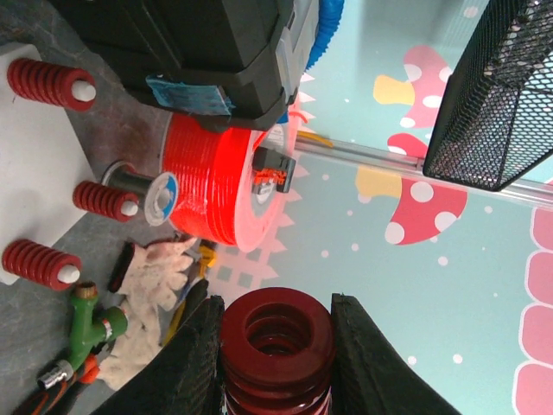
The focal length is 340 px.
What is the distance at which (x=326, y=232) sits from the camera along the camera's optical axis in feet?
2.473

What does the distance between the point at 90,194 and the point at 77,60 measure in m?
0.123

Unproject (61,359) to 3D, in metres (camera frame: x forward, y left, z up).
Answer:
(0.373, 0.247, -0.166)

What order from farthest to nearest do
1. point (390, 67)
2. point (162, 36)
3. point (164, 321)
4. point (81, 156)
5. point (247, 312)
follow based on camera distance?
point (164, 321) > point (390, 67) > point (81, 156) > point (162, 36) > point (247, 312)

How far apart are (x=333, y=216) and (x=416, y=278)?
218 mm

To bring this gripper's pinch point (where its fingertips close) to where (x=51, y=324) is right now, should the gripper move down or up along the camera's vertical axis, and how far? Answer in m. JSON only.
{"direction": "down", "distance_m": 0.085}

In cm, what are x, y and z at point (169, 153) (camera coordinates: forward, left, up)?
(47.1, 15.7, 8.1)

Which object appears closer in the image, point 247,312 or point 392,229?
point 247,312

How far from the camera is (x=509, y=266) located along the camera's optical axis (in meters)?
0.681

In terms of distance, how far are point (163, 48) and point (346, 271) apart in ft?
1.917

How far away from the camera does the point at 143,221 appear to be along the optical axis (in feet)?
1.499

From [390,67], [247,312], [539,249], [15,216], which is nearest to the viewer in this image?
[247,312]

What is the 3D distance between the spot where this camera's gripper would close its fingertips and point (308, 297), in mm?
11

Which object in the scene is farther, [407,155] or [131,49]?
[407,155]

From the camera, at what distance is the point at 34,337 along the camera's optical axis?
0.332 metres

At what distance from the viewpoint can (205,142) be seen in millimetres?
455

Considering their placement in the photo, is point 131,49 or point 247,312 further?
point 131,49

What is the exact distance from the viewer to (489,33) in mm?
274

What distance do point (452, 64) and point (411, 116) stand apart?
0.142 metres

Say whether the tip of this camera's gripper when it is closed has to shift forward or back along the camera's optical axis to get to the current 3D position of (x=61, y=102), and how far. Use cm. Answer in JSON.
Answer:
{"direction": "forward", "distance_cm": 14.6}

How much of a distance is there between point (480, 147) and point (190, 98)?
1.024 ft

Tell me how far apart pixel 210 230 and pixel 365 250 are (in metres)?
0.367

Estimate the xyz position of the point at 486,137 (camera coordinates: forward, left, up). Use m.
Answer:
(0.366, -0.224, 0.081)

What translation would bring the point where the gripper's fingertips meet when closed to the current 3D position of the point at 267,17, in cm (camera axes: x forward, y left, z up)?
(14.3, 1.1, 17.2)

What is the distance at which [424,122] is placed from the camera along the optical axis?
622 mm

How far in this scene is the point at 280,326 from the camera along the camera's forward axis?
10.1 centimetres

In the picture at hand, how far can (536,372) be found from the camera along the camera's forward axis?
63.4cm
